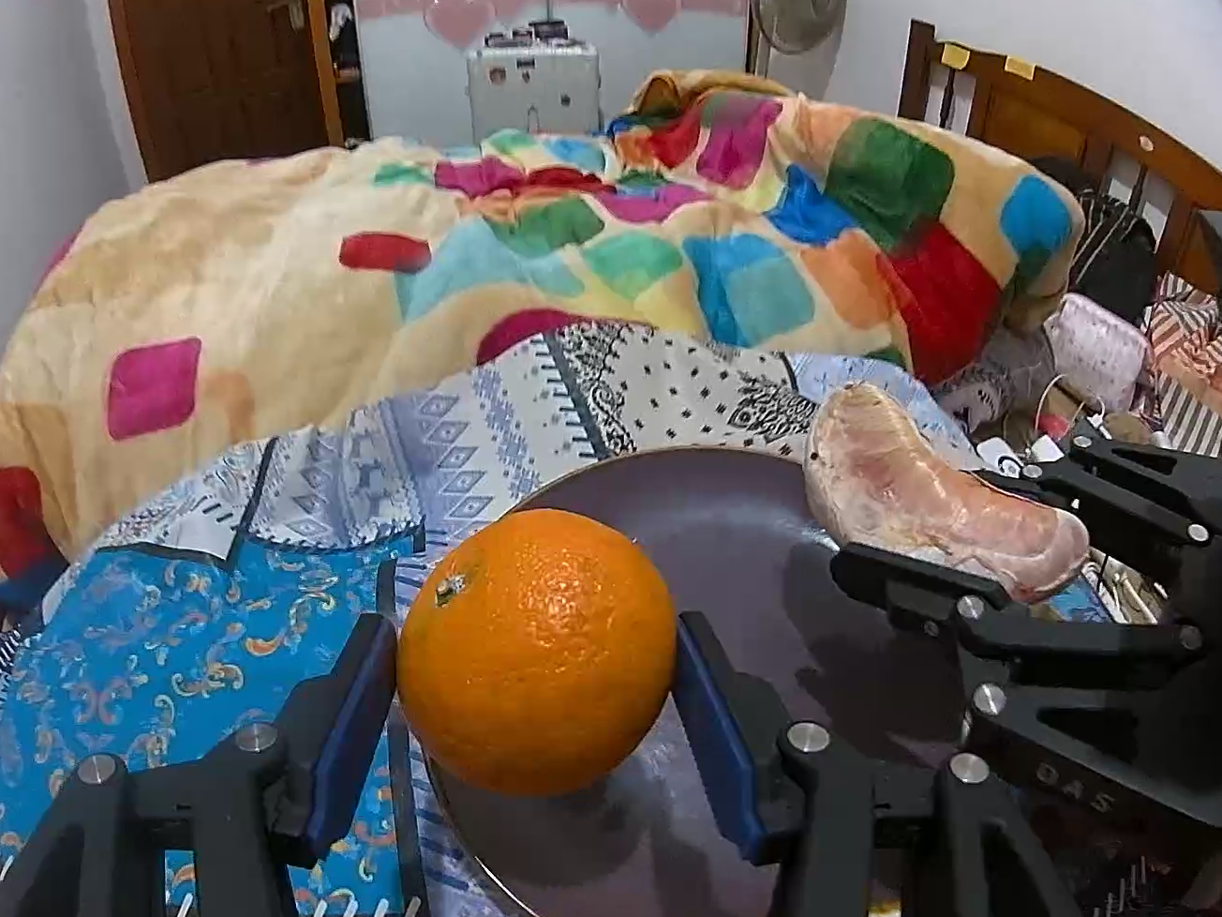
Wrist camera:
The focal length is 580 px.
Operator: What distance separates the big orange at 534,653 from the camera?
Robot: 3.7 inches
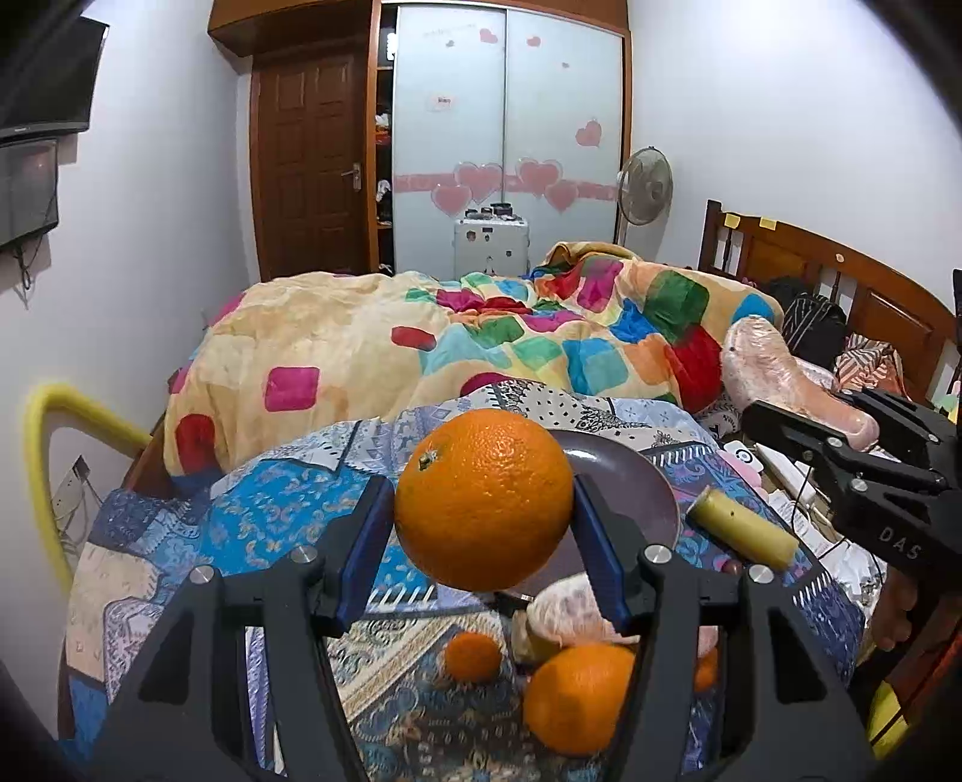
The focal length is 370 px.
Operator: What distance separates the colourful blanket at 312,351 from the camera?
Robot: 22.9 inches
